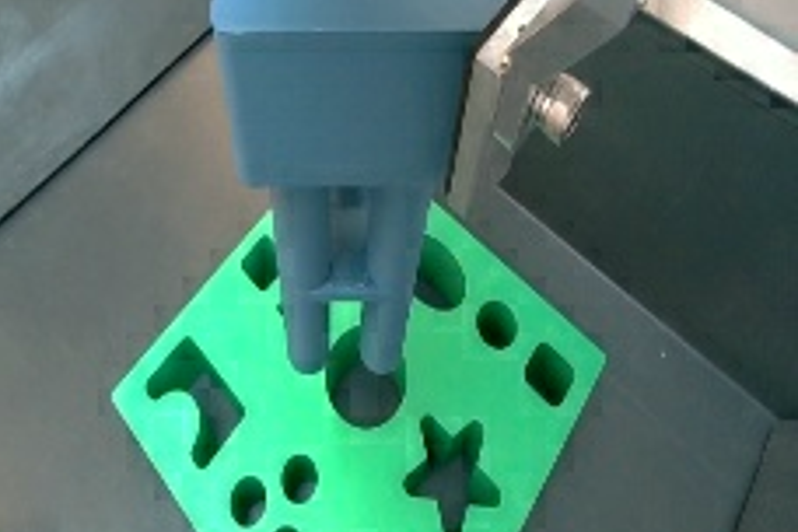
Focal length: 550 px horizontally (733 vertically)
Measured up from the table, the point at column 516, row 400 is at 4.9 cm.
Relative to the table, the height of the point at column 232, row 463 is 4.8 cm.
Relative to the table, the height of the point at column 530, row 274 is 0.0 cm.
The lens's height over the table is 38.5 cm.
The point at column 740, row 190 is 11.2 cm above the table.
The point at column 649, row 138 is 10.7 cm above the table.
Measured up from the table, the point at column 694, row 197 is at 9.3 cm.
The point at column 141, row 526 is 0.0 cm above the table.
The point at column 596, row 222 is 3.3 cm above the table.
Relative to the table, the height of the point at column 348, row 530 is 4.8 cm.
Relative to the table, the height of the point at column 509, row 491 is 4.9 cm.
